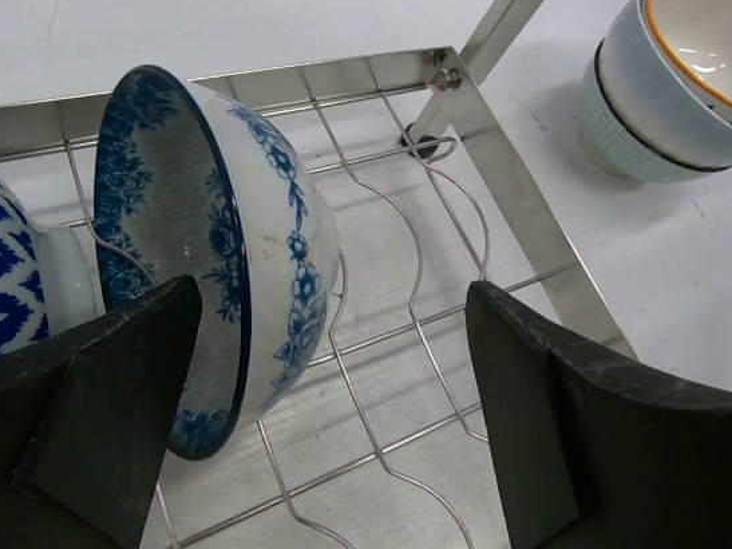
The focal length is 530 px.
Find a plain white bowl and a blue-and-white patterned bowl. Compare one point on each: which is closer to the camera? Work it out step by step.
Plain white bowl: at (645, 93), depth ~ 28.7 cm
Blue-and-white patterned bowl: at (205, 194), depth ~ 20.7 cm
Compare the depths: 20.7 < 28.7
Closer: blue-and-white patterned bowl
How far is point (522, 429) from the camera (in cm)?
10.0
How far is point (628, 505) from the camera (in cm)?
6.5
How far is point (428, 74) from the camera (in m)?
0.273
